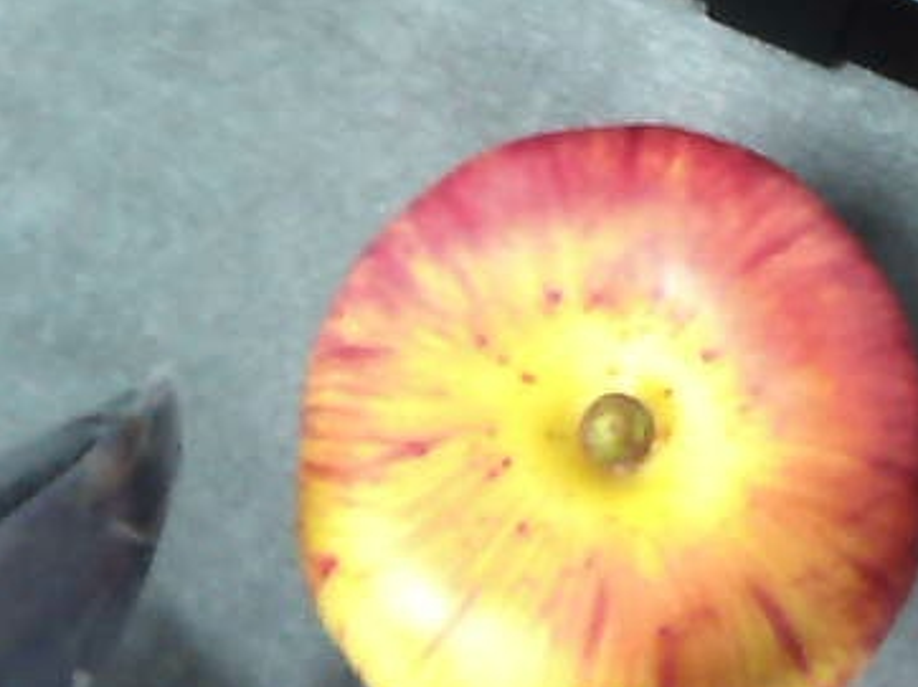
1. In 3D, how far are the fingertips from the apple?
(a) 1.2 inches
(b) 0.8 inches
a
